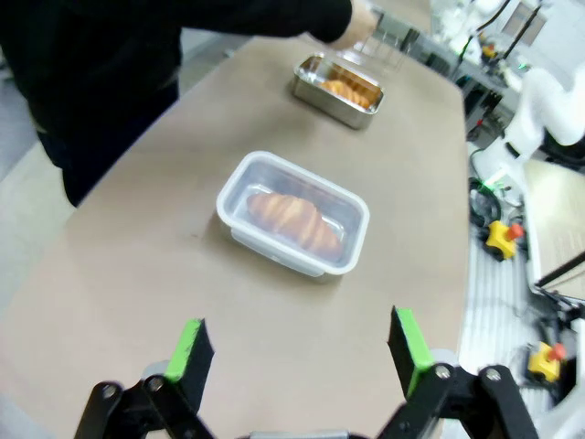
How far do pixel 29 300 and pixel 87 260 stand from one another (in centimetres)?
9.8

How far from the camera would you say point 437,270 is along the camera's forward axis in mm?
525

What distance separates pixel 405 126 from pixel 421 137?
46mm

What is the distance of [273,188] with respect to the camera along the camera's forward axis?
492 mm

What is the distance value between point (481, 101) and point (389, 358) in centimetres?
199.8

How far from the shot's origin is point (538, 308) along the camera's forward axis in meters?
0.743

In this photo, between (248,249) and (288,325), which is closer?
(288,325)

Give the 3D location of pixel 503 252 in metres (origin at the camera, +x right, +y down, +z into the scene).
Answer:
(0.567, 0.077, 0.767)

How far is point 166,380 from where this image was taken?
0.307 feet

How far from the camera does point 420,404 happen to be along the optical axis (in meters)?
0.079

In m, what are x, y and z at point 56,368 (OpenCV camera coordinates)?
(-0.274, 0.167, 0.289)

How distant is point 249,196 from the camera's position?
48.8cm

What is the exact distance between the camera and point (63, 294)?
336mm

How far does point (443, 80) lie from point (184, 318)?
1.041m

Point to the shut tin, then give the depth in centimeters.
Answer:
[293, 211], 44.7 centimeters

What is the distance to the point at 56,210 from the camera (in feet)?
4.013

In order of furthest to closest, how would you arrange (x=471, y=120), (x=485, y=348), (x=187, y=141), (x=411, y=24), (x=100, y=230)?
(x=471, y=120)
(x=411, y=24)
(x=485, y=348)
(x=187, y=141)
(x=100, y=230)

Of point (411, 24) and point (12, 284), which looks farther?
point (411, 24)
